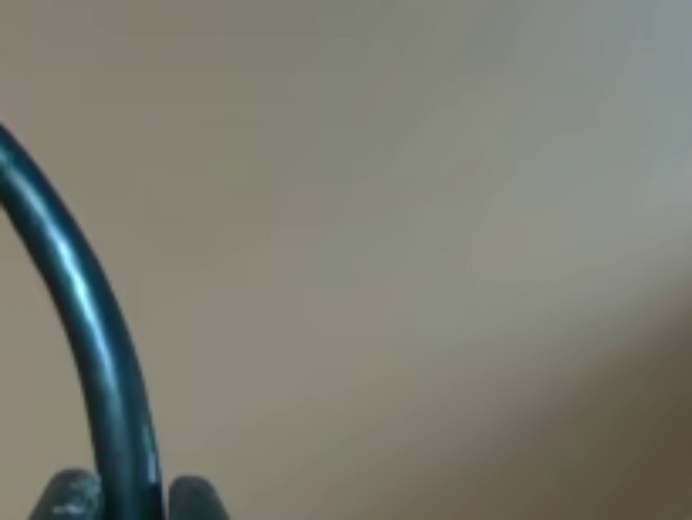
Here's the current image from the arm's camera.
Could you estimate how far pixel x=248, y=75 is from the camera in cm? Answer in a sentence.

It's roughly 64.7 cm from the lens.

quick q: pixel x=659, y=96 under 100 cm from the cam? Write 1 for yes and 0 for no.

1

Q: distance between pixel x=373, y=454 and pixel x=454, y=99 in cm? Tell me briefly.

About 30.2 cm.

Report the depth value at pixel x=339, y=146. Give it in cm. Answer in a sentence.

That's 70.5 cm.

How much is the distance from pixel x=339, y=146 to pixel x=457, y=285 in cm? Answer in a sentence.

I get 16.7 cm.

What is the Euclidean distance between pixel x=659, y=96 and pixel x=248, y=75 in cm? Tell me briefly.

Close to 31.1 cm.

In this picture, how far from the camera is pixel x=457, y=285 in cm? Tell me briefly.

Depth: 82.0 cm.

